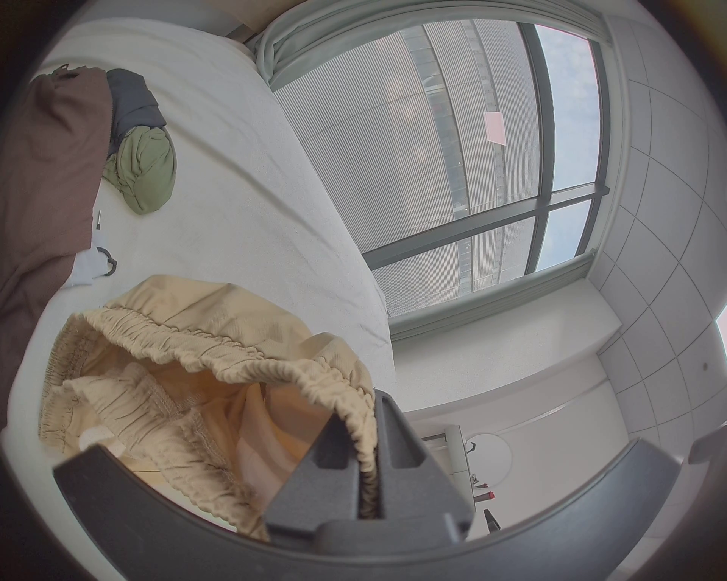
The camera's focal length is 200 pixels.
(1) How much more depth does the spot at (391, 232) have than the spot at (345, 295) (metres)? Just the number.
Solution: 0.67
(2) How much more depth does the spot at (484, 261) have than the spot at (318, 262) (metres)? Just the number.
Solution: 0.94
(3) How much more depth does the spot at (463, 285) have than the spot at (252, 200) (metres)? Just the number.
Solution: 1.39
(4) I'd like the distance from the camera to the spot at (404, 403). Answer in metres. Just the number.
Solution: 1.79
